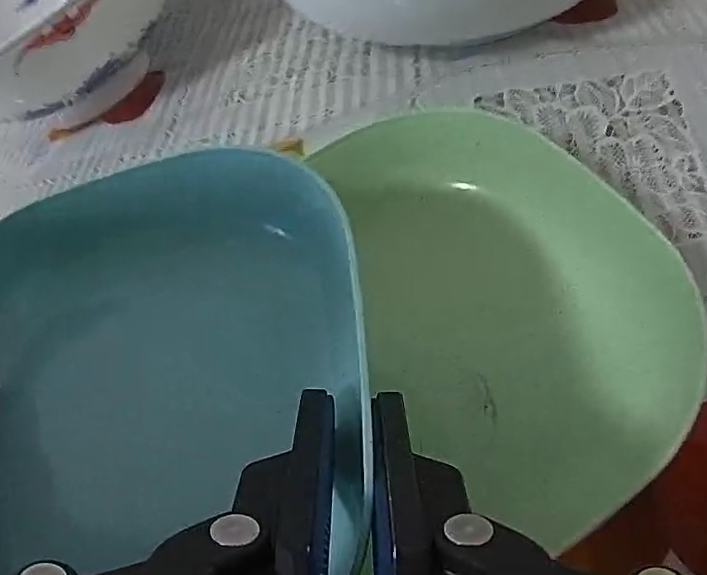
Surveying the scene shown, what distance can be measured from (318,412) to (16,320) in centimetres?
12.1

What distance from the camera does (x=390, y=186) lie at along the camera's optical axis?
0.664 ft

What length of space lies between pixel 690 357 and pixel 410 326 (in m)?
0.084

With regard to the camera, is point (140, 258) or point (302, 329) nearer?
point (302, 329)

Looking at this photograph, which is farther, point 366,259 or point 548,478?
point 366,259

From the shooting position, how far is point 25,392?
0.164m

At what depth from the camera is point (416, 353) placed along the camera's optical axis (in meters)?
0.179

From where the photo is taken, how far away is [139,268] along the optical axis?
0.172m

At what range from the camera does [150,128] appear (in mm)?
295

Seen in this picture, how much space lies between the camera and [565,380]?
0.160 meters

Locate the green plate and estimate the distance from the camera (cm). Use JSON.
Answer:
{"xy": [519, 293], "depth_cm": 18.0}

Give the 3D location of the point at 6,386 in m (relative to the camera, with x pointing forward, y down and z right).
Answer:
(0.166, 0.031, -0.106)

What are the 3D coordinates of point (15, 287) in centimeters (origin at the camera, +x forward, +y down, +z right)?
(17.3, 0.1, -10.6)

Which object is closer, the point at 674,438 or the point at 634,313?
the point at 674,438

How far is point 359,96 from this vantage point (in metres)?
0.258

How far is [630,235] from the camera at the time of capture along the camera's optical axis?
0.494 feet

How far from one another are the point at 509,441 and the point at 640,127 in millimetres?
124
